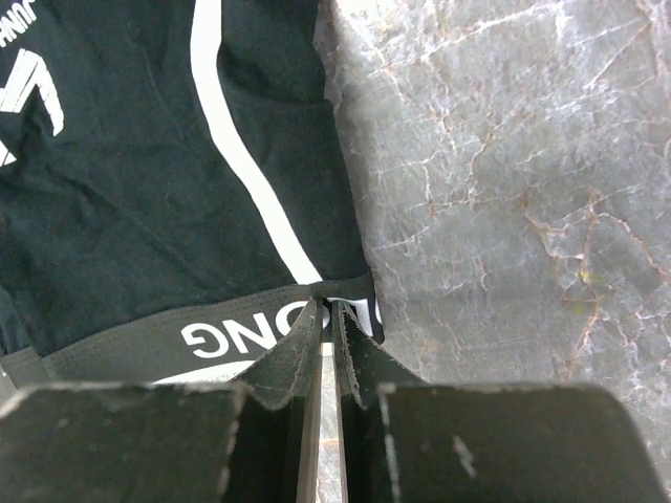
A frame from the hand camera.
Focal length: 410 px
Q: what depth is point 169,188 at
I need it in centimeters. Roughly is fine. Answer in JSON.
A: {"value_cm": 15}
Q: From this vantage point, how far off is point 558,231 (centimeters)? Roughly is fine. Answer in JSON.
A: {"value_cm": 13}
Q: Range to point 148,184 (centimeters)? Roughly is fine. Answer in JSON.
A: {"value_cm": 15}
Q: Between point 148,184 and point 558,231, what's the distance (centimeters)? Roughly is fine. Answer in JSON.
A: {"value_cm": 14}
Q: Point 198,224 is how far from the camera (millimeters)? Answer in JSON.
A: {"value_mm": 149}
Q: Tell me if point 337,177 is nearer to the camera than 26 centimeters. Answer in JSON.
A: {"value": true}
